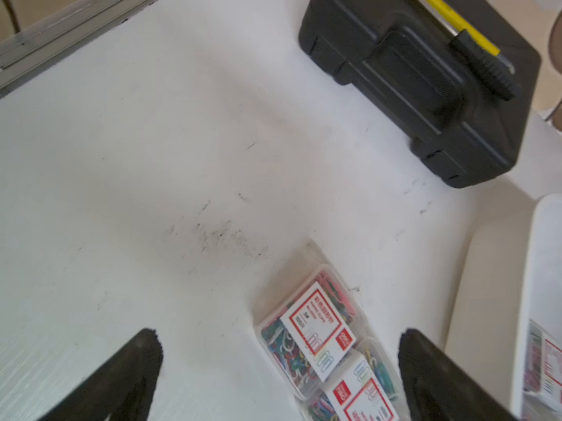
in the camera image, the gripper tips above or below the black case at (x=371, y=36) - below
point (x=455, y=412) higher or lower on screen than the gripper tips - lower
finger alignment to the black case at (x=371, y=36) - right: 0.077 m / up: 0.101 m
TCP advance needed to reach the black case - 0.194 m
